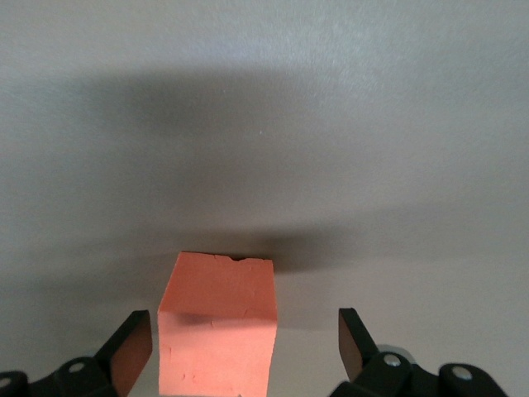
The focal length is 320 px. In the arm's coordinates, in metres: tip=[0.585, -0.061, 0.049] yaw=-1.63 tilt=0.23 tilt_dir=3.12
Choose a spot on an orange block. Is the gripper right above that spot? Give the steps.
Orange block: pixel (216, 324)
Going straight down, the gripper lands at: (246, 308)
Gap right in the image ≈ -0.014 m
Gap up in the image ≈ -0.004 m
Image right, in the arm's axes = (cos(yaw), sin(yaw)) = (cos(-1.63), sin(-1.63)) = (-0.059, -0.998)
Image up, in the arm's axes = (-sin(yaw), cos(yaw)) = (0.998, -0.059)
Move = gap right × image right + gap up × image up = -0.014 × (-0.059, -0.998) + (-0.004) × (0.998, -0.059) = (-0.003, 0.014) m
New position = tip + move = (0.585, -0.061) + (-0.003, 0.014) = (0.582, -0.047) m
Distance to move = √((-0.003)² + 0.014²) = 0.014 m
Lined up (within 0.02 m)? 0.014 < 0.02, so yes
